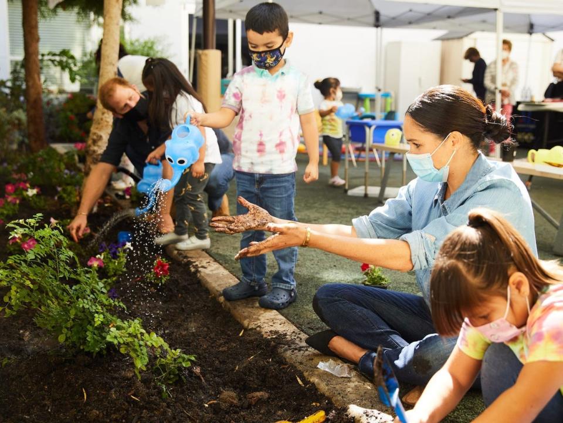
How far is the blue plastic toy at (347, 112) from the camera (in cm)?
903.5
